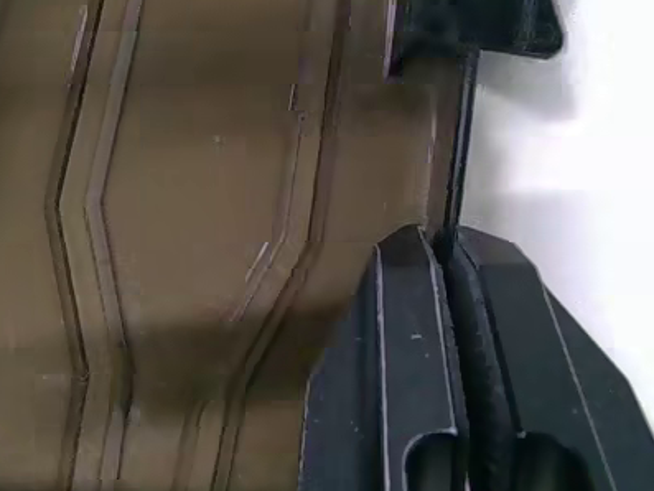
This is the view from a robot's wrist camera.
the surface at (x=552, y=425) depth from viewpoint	6.1 cm
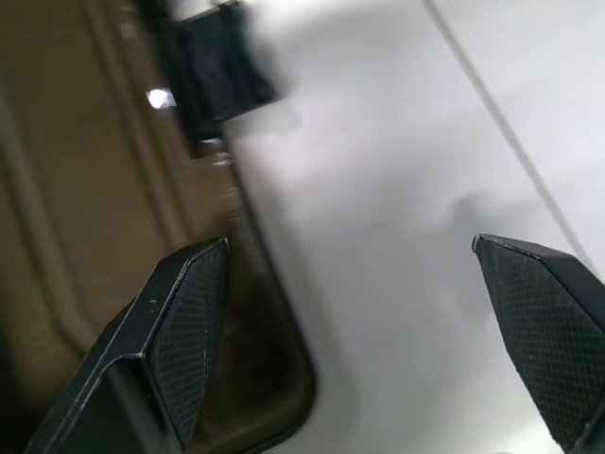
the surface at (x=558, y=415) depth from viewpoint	6.9 cm
